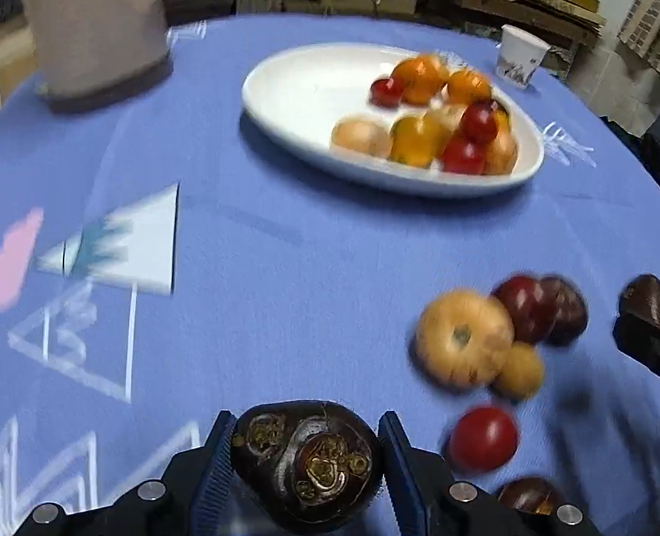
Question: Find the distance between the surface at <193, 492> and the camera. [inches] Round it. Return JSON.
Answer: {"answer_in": 3}

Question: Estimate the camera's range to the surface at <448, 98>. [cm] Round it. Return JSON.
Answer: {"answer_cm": 34}

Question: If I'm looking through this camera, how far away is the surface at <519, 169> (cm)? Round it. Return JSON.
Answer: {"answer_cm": 26}

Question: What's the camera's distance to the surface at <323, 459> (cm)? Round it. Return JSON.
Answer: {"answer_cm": 9}

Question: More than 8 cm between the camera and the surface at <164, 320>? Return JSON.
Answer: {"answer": true}

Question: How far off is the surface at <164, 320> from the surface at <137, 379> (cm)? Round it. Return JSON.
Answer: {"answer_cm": 3}

